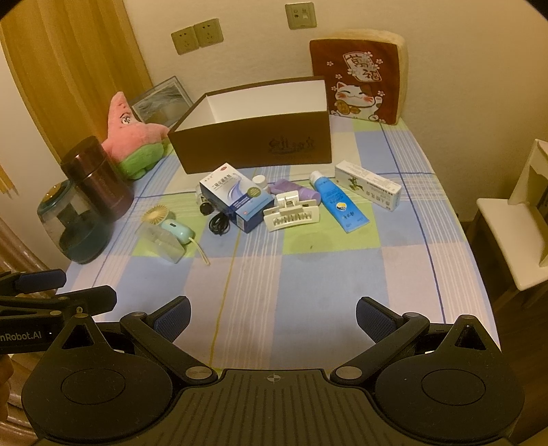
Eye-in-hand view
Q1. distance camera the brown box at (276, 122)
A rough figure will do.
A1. 0.45 m

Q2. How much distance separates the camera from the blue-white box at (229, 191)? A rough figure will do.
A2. 0.42 m

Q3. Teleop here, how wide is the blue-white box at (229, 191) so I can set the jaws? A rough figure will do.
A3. 0.07 m

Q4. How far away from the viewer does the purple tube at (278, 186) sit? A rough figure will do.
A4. 0.48 m

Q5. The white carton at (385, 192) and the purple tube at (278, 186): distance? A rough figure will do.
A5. 0.20 m

